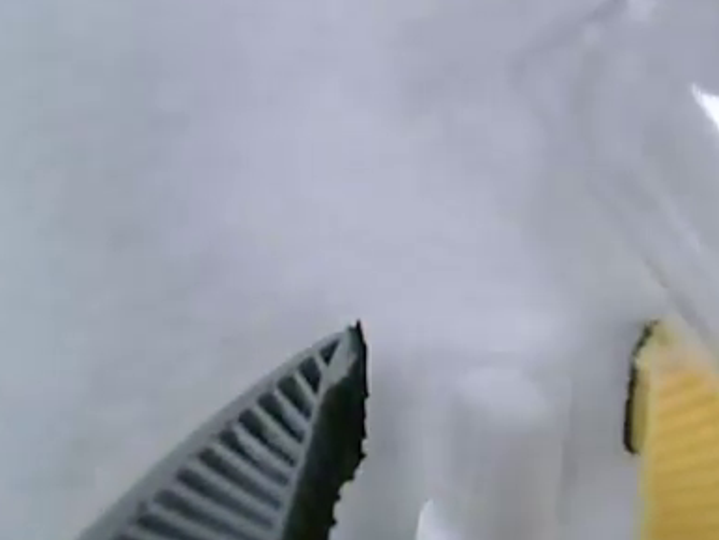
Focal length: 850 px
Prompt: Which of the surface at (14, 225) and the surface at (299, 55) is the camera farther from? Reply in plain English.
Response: The surface at (14, 225) is farther.

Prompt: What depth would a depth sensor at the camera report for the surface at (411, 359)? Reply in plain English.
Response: Its depth is about 14.2 cm.

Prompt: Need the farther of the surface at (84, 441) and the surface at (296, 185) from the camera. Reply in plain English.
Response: The surface at (84, 441) is further away.

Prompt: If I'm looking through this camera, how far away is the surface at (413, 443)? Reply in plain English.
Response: It's roughly 14.6 cm from the lens.

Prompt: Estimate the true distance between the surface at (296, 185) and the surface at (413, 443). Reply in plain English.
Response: That's roughly 4.8 cm.

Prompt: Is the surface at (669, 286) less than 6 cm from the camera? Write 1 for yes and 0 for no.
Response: 0

